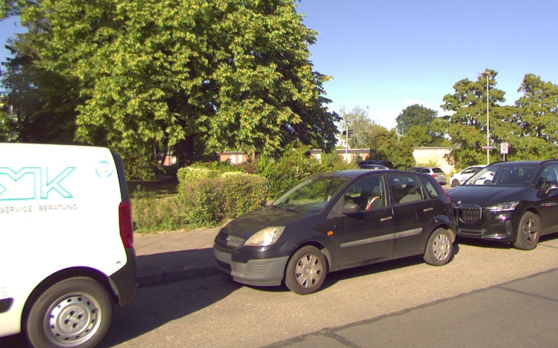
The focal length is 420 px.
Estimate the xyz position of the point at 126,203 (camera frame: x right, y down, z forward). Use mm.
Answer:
(-1369, 249, 3877)

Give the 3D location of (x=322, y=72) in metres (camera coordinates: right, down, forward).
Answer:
(1.94, -4.29, 18.31)

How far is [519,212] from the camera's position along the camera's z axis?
7296mm

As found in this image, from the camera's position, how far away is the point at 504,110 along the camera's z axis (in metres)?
36.4

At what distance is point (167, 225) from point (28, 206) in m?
5.52

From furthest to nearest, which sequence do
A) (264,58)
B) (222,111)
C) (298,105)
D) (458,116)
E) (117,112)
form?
1. (458,116)
2. (298,105)
3. (264,58)
4. (222,111)
5. (117,112)

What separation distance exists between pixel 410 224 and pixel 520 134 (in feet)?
115

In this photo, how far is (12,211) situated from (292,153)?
1301 centimetres

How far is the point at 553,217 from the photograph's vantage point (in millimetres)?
8398

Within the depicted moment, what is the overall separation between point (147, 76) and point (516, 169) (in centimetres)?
1129

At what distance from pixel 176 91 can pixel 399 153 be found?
28.7 m

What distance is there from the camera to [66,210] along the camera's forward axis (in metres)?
3.52

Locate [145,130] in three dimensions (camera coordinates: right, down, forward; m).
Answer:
(-4.25, -1.35, 13.62)

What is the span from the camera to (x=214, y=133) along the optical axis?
48.7 ft

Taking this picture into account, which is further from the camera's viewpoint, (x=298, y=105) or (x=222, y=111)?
(x=298, y=105)

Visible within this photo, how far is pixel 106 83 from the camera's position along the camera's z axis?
1320cm

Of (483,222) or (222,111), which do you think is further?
(222,111)

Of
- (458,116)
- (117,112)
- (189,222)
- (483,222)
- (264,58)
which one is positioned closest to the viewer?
(483,222)

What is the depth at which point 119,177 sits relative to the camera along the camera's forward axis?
3804 millimetres

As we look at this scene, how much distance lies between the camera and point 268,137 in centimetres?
1559

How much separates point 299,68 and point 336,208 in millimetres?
12591

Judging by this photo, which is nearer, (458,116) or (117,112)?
(117,112)

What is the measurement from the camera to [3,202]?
130 inches
